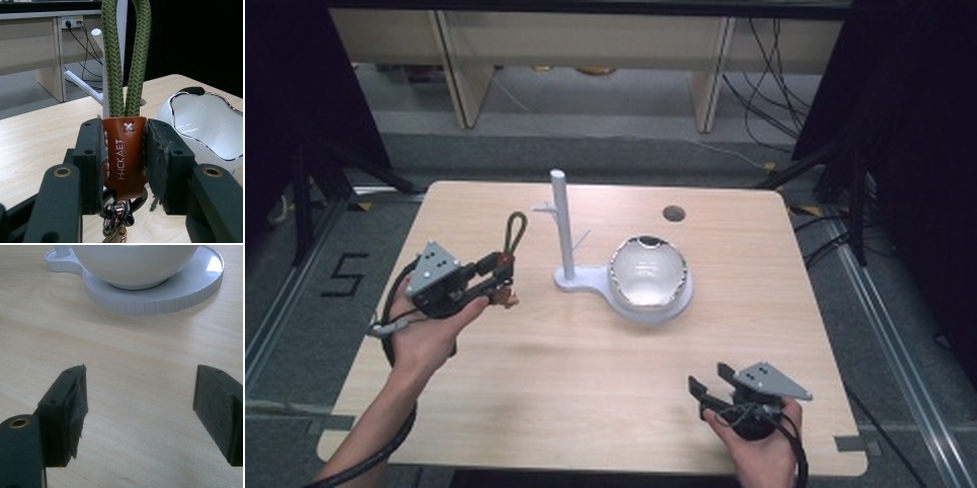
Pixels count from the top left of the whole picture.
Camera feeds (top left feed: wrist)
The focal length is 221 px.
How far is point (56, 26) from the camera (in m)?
1.529
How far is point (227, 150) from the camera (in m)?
0.331
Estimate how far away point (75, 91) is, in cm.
209.8
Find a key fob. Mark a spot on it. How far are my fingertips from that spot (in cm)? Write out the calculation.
Where the fingertips would meet: at (126, 136), depth ≈ 11.4 cm
Key fob: at (125, 154), depth ≈ 9.8 cm
Forward = object depth - fingertip depth = 9.8 - 11.4 = -1.6 cm
Right of the fingertips ≈ -0.2 cm
Down from the fingertips ≈ 0.7 cm
Straight-line distance = sqrt(forward^2 + right^2 + down^2) = sqrt((-1.6)^2 + (-0.2)^2 + 0.7^2) = 1.8 cm
